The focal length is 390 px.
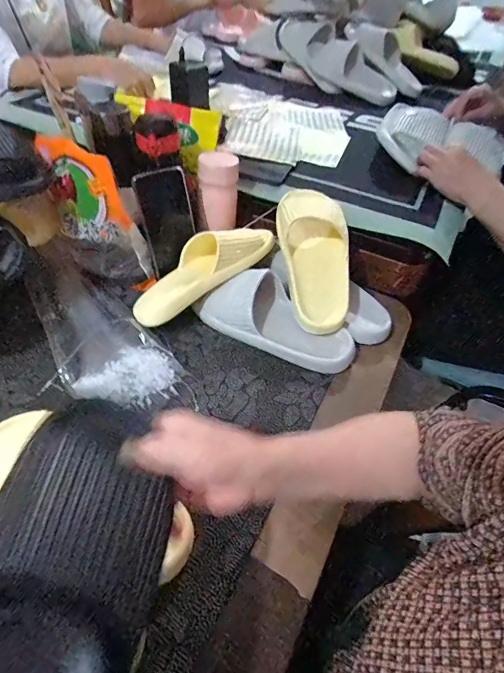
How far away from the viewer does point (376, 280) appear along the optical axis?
0.690 m

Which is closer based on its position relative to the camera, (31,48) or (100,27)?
(31,48)

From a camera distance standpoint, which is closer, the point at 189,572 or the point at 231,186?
the point at 189,572

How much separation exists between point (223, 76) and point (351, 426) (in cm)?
131.1

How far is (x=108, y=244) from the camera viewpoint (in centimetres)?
55.7

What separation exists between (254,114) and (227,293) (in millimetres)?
531

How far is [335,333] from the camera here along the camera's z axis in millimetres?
551

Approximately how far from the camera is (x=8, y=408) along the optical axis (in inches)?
18.27

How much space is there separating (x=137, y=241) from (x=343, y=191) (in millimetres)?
366

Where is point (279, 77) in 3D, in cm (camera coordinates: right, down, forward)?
(8.3, -77.7, 116.3)

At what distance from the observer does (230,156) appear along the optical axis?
2.067ft

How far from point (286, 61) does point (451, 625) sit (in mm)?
1302

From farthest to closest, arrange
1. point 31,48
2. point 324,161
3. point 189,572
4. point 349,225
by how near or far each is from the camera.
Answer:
1. point 31,48
2. point 324,161
3. point 349,225
4. point 189,572

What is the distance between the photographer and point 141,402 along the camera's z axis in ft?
1.558

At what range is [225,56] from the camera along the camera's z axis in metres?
1.246

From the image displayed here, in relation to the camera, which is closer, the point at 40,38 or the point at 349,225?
the point at 349,225

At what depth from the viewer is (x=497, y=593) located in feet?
0.752

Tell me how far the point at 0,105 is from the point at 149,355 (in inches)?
31.19

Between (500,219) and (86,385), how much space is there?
670 millimetres

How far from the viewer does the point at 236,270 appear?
582 mm

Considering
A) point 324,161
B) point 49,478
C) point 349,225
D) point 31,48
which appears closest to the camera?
point 49,478

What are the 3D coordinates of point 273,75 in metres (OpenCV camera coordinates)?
(0.065, -0.787, 1.171)

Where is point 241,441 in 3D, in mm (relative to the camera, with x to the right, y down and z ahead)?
(-8, 85, 315)
